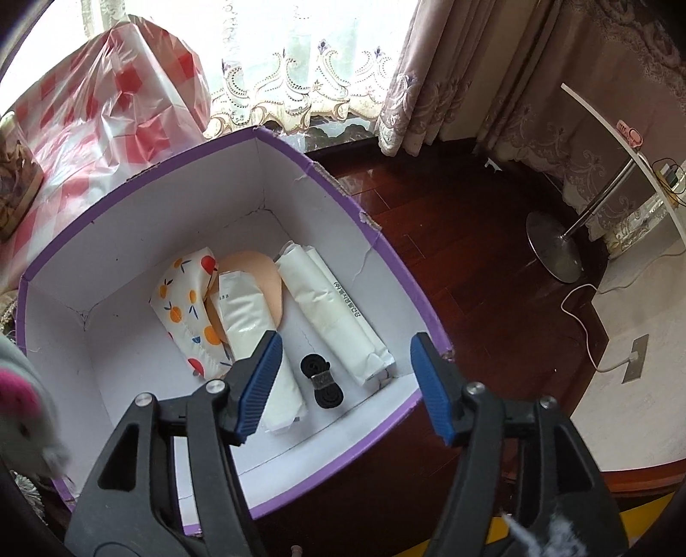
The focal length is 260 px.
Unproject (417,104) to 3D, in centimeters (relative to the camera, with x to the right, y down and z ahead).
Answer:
(26.0, -60.3, 81.9)

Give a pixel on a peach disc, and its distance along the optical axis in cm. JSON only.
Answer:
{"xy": [261, 274], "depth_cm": 24.3}

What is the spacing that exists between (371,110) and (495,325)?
1.012m

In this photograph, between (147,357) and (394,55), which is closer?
(147,357)

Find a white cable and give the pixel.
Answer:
[587, 338]

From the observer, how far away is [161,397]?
0.599 ft

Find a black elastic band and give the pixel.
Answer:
(322, 377)

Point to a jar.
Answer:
(13, 180)

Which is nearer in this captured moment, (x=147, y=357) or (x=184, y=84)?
(x=147, y=357)

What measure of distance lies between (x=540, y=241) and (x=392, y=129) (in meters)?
0.857

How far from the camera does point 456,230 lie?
3.311ft

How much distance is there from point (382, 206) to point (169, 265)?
0.870m

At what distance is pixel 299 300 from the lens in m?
0.228

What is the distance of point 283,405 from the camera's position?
0.183 m

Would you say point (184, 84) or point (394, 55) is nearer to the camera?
point (184, 84)

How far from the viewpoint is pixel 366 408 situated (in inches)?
7.47

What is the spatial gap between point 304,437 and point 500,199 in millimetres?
1360

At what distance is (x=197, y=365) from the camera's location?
19.3 cm

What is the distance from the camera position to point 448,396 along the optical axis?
7.4 centimetres

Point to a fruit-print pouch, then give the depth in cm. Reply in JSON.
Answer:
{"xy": [185, 300], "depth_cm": 20.4}

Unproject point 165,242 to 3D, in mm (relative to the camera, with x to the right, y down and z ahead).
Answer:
(-196, -26, 234)

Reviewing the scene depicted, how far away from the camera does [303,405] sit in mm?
192
